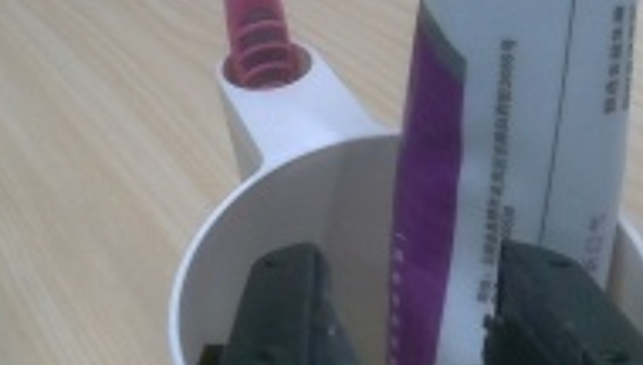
The surface at (x=509, y=116) has a depth from the camera of 11 cm.
Measured from the camera, the white cup located at (x=208, y=268) is 11 cm away.
Between the surface at (x=157, y=116) and the surface at (x=560, y=109), the one closer to the camera is the surface at (x=560, y=109).
The range from the camera to the surface at (x=184, y=319) is 10 cm.
Straight-line distance, the white cup located at (x=208, y=268) to the surface at (x=28, y=180): 21 cm.
